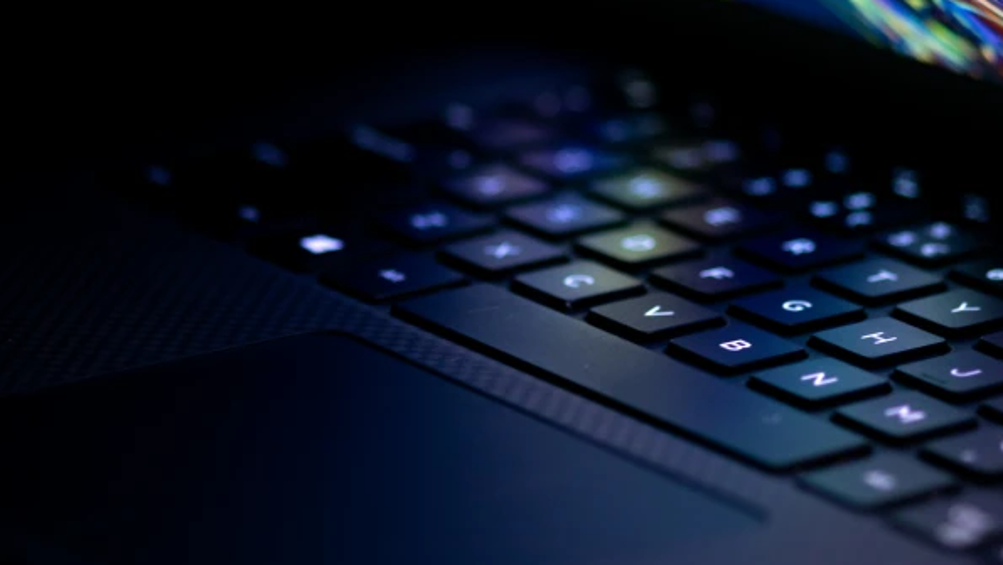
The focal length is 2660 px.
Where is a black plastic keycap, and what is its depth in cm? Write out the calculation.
Location: (632, 376)
Endpoints: (407, 302), (862, 451)
Apparent size = sqrt((862 - 407)^2 + (451 - 302)^2) = 479 px
Real size: about 7.7 cm
Distance from the camera = focal length * real size / apparent size = 2660 * 7.7 / 479 = 42.8 cm
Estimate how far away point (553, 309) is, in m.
0.457
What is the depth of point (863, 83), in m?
0.553
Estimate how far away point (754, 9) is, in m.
0.562
